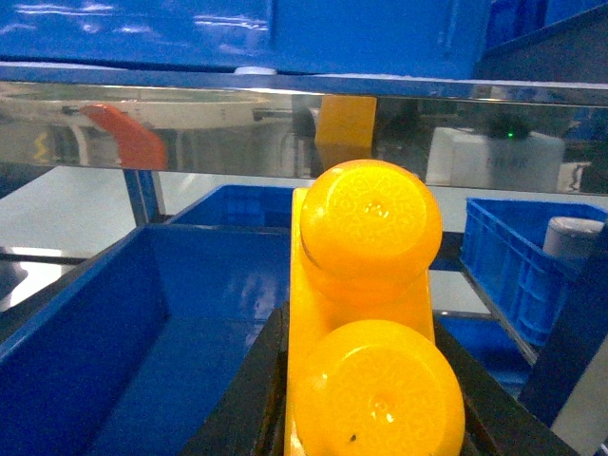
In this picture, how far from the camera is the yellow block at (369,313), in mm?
73 mm

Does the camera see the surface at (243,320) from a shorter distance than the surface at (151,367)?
No

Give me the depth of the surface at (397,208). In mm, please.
65 mm

